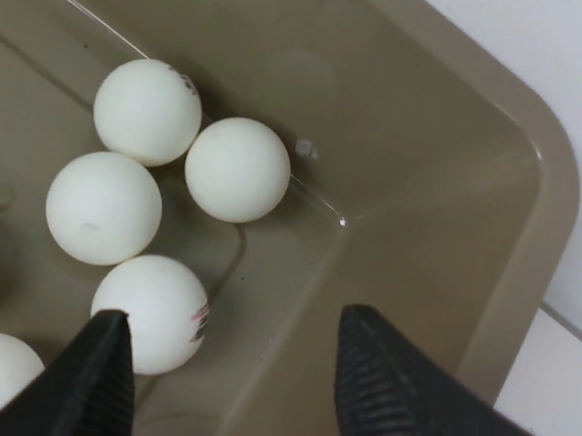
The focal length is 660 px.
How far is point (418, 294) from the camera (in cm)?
21.8
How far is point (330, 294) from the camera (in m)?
0.26
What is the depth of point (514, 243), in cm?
20.0
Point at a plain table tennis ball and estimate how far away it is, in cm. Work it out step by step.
Pixel: (146, 103)
Edge pixels: (99, 87), (195, 135)
Apparent span = sqrt((195 - 99)^2 + (135 - 87)^2) = 107 px
Actual span ≈ 3.9 cm
Depth = focal length * actual span / apparent span = 660 * 3.9 / 107 = 24.1 cm
